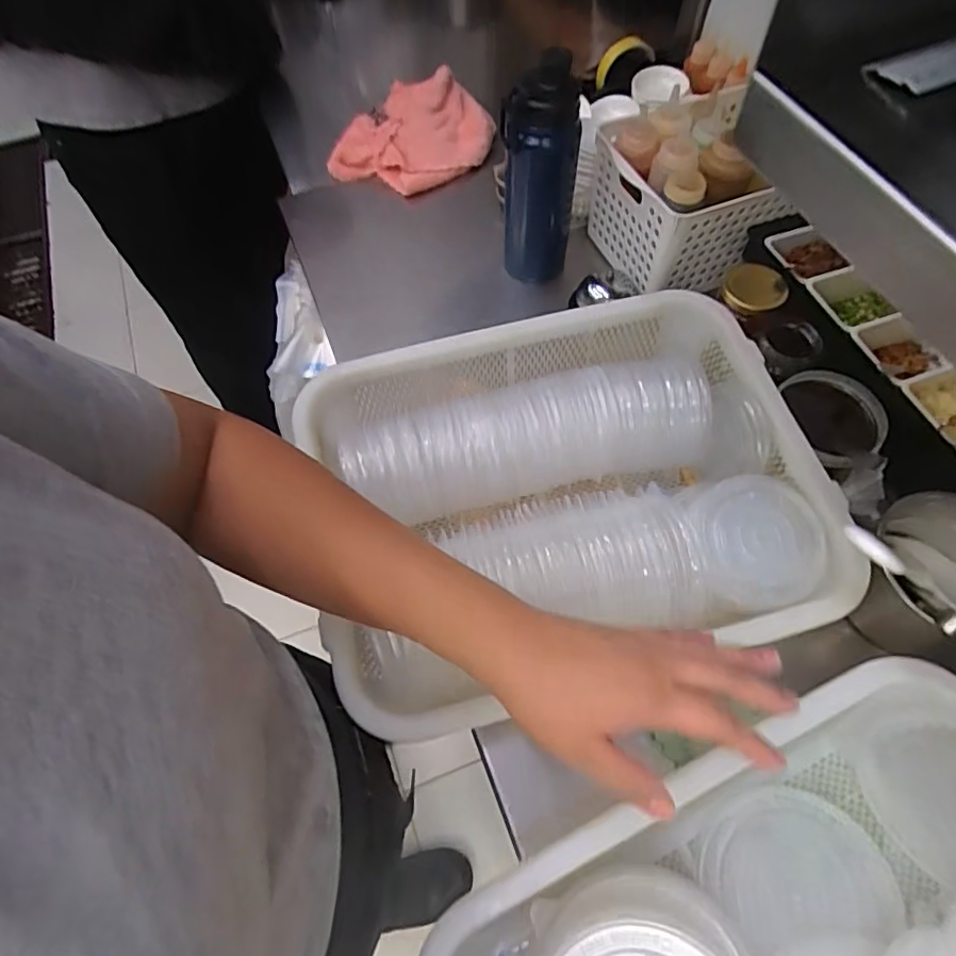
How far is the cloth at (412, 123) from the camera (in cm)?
85.1
